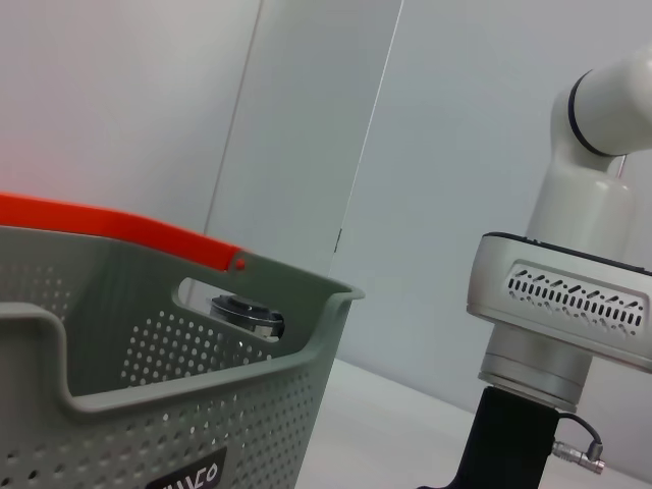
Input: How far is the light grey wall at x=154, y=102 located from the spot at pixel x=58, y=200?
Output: That's roughly 13.6cm.
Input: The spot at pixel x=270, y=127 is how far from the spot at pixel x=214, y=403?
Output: Straight line: 53.7cm.
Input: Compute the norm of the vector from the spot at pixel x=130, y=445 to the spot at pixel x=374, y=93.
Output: Around 87.8cm, point to point.
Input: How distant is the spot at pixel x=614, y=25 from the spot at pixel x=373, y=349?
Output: Estimated: 61.1cm.
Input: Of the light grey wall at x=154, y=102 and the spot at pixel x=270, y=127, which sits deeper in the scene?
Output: I'd go with the spot at pixel x=270, y=127.
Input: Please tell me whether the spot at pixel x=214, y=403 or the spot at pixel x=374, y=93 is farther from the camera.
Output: The spot at pixel x=374, y=93, I'd say.
